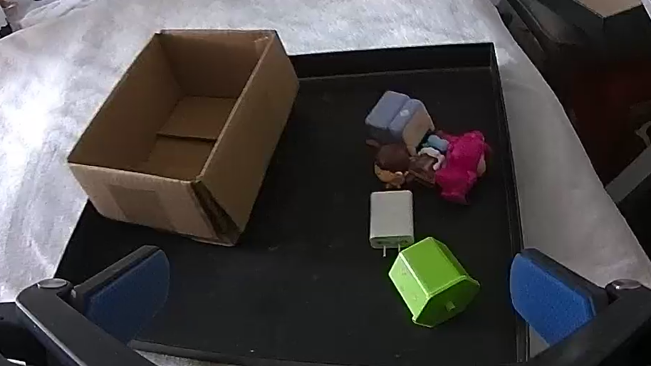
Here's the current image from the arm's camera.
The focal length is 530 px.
Question: Do you know how wide the green block is?
Answer: About 5.1 cm.

Question: Which is closest to the camera between the black tray at (301, 295) and the green block?
Answer: The green block.

